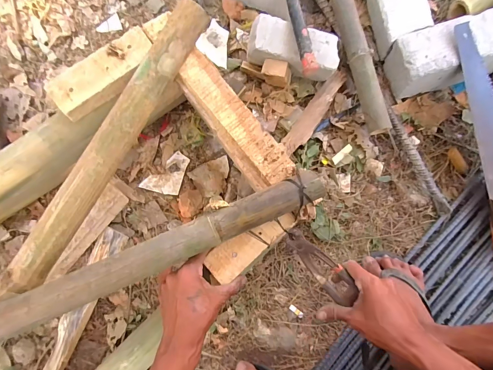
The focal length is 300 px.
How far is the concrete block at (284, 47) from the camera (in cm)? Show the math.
Edges: (249, 36), (339, 60)
Physical size ≈ 18.9 cm
Size in the image = √((339 - 249)² + (60 - 36)²) = 93 px
Depth = focal length × physical size / size in the image = 300 × 18.9 / 93 = 61.0 cm
